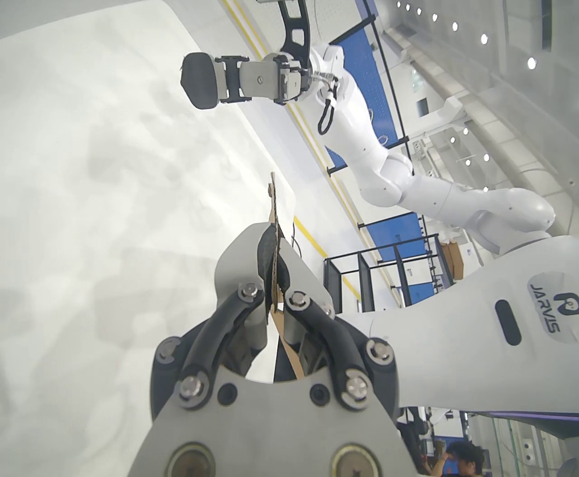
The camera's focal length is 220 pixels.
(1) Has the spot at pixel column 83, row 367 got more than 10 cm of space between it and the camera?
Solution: Yes
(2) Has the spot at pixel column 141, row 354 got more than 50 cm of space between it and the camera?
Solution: No
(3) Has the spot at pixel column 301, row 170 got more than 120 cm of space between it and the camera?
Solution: Yes
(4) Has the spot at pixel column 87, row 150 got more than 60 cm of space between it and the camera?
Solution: No
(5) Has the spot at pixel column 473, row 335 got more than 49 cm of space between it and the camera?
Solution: No
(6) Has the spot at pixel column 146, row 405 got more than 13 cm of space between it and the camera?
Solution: Yes
